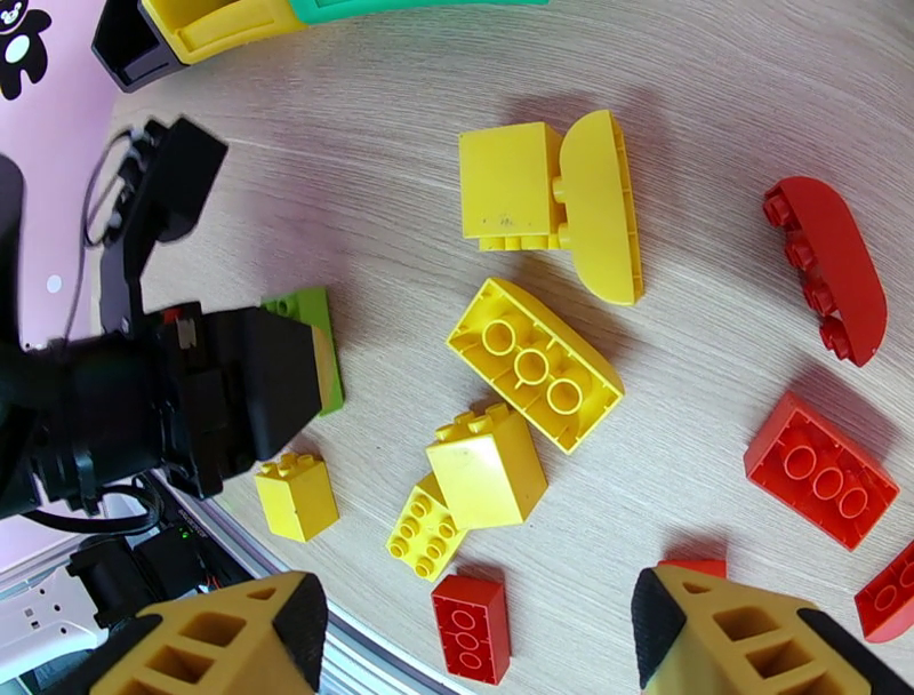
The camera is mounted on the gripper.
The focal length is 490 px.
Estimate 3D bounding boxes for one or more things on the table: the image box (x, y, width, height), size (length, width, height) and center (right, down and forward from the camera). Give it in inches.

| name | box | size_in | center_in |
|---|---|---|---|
| red toy brick | [763, 177, 125, 190] | [2.4, 1.1, 1.2] | [4.8, -1.1, 4.7] |
| red toy brick | [744, 392, 155, 158] | [3.0, 1.3, 0.9] | [5.4, 1.8, 5.2] |

